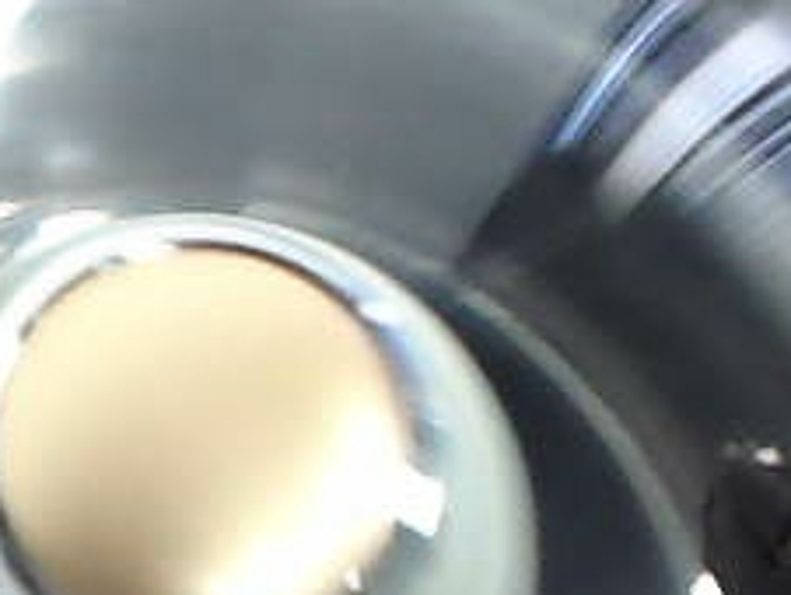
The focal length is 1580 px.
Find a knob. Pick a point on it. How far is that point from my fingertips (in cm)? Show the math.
Where the fingertips would meet: pixel (179, 491), depth ≈ 13.3 cm
Knob: pixel (208, 537), depth ≈ 14.6 cm
Ahead = object depth − fingertip depth = 14.6 − 13.3 = 1.3 cm
Right of the fingertips ≈ 0.3 cm
Down from the fingertips ≈ 0.7 cm
Total distance = √(ahead² + right² + down²) = √(1.3² + 0.3² + 0.7²) = 1.5 cm
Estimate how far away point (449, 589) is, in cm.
16.3
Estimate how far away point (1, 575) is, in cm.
14.7
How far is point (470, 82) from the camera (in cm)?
26.1
